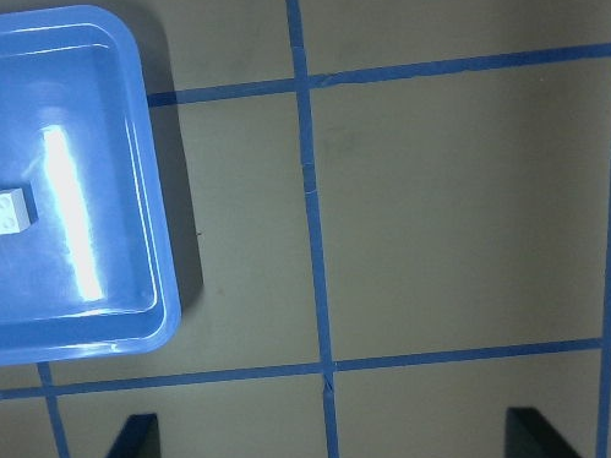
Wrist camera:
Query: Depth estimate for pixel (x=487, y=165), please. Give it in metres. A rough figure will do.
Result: Depth: 0.45 m.
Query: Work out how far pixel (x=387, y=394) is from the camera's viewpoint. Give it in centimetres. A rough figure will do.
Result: I'd estimate 50 cm.
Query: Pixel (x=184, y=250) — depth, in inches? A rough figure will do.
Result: 18 in or so.
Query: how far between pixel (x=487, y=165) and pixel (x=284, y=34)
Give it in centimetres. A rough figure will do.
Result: Around 19 cm.
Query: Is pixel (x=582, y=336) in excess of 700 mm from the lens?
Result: no
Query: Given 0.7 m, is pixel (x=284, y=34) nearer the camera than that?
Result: yes
